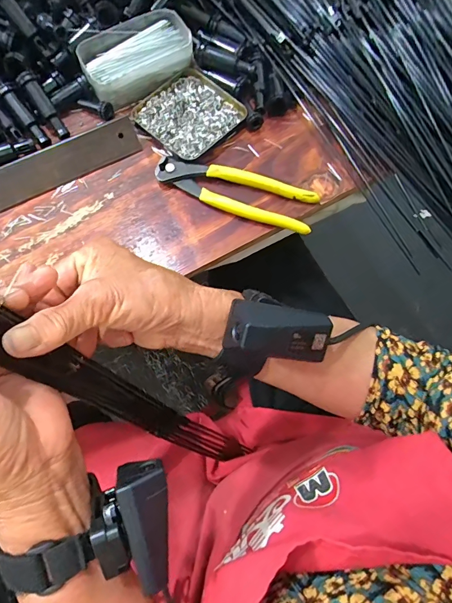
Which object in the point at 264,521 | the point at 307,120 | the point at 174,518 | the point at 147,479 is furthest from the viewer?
the point at 174,518

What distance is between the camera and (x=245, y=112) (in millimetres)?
413

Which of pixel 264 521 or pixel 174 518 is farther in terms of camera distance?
pixel 174 518

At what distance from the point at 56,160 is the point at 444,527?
1.424 ft

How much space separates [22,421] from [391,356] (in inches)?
9.82

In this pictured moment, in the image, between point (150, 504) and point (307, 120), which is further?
point (307, 120)

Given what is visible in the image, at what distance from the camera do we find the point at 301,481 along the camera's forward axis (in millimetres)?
324

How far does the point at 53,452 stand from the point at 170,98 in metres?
0.371

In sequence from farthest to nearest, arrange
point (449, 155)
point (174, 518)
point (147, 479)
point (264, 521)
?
point (174, 518)
point (449, 155)
point (264, 521)
point (147, 479)

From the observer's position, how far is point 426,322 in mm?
1190

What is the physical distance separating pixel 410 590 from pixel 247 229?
302mm

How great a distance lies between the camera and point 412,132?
0.390 meters

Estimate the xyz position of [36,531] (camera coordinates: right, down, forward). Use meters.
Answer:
(-0.107, 0.130, 0.212)

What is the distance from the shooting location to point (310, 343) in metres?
0.244

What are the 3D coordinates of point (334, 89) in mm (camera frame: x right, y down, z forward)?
(119, -234, 414)

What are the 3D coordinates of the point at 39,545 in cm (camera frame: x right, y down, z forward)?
(-10.5, 13.8, 21.2)

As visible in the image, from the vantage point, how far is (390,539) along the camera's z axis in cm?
21.6

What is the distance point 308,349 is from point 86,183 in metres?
0.292

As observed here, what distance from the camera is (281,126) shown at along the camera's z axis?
421 mm

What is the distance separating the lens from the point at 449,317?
3.776ft

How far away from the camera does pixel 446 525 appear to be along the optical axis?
7.69 inches

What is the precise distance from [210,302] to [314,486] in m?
0.180
